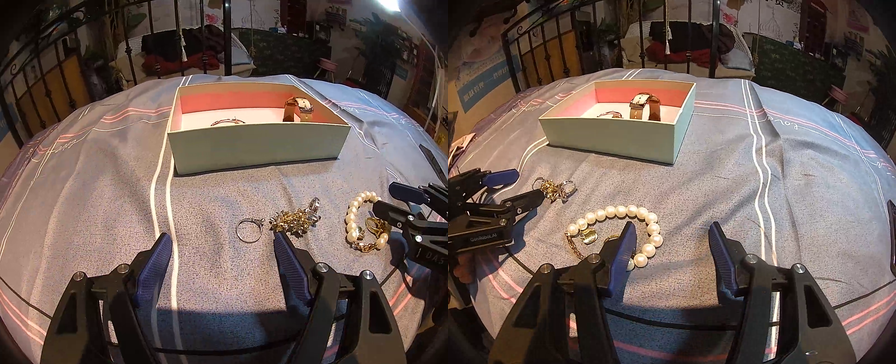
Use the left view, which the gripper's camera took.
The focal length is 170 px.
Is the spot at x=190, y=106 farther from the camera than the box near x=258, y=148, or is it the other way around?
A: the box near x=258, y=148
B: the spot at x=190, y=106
B
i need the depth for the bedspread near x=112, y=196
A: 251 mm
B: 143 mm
B
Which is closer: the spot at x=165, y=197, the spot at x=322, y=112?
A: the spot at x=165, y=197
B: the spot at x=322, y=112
A
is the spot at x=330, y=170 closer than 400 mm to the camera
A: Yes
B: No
A
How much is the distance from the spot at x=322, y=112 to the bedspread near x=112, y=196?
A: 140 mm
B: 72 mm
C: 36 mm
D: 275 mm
D
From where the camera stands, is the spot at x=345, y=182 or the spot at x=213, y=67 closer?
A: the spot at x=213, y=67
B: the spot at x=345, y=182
B
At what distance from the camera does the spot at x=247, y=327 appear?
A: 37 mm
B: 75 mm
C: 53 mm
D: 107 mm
B
